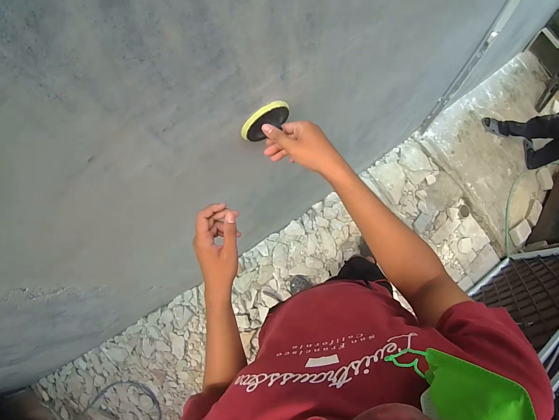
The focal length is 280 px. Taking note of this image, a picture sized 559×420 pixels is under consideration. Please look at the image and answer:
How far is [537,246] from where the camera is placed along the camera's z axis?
48.80 inches

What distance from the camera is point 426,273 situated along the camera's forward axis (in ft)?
1.283

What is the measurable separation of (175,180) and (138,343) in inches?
57.03

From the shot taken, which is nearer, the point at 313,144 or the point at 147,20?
the point at 147,20

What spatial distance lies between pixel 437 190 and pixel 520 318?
0.966 meters

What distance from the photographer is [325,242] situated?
5.158 ft

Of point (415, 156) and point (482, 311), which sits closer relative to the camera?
point (482, 311)

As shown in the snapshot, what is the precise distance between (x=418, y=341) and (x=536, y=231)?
1956 millimetres

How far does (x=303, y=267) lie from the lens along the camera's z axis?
61.33 inches

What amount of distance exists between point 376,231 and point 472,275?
156.4 centimetres

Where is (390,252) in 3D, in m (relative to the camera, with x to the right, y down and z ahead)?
(0.173, 0.068, 0.417)

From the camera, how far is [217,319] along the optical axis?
1.458ft

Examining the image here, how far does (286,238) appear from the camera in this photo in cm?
156.1

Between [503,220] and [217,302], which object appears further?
[503,220]

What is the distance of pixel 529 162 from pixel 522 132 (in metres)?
0.244

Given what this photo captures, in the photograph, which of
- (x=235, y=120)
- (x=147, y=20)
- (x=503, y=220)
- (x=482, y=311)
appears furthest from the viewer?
(x=503, y=220)

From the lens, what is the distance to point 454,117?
5.279ft

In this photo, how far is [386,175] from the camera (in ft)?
5.322

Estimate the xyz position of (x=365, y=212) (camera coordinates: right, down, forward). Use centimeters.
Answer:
(13.3, 0.4, 42.4)

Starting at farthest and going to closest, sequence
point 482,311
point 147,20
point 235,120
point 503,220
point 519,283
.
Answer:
point 503,220 > point 519,283 > point 235,120 > point 482,311 > point 147,20

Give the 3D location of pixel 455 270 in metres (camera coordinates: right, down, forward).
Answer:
(1.114, 0.392, 1.517)

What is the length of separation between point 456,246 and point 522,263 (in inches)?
18.79

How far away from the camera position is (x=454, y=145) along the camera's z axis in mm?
1567
